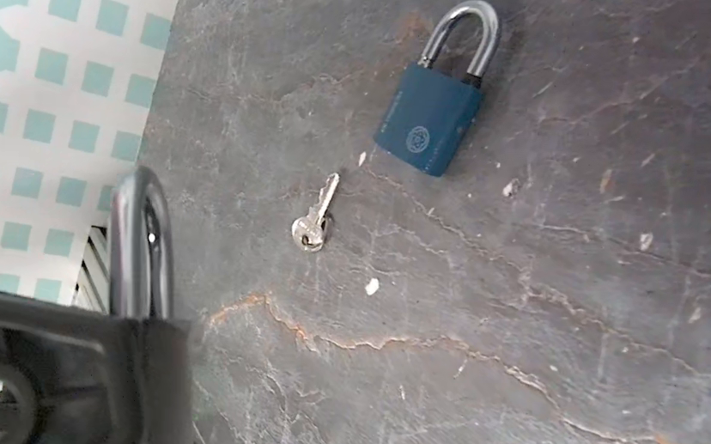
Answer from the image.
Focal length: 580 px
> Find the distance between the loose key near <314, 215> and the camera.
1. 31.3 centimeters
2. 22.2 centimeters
1.
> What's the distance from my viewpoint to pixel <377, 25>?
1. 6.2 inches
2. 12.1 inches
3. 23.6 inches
2.
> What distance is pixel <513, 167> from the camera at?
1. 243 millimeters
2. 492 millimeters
1.
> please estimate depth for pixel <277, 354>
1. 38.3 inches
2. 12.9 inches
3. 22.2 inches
2.
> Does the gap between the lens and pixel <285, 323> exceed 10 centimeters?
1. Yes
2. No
1.
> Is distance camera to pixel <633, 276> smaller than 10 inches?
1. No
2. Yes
2.
